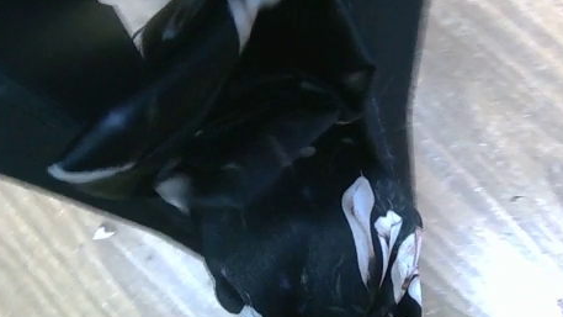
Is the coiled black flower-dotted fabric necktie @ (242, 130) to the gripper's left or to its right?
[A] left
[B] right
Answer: [A] left
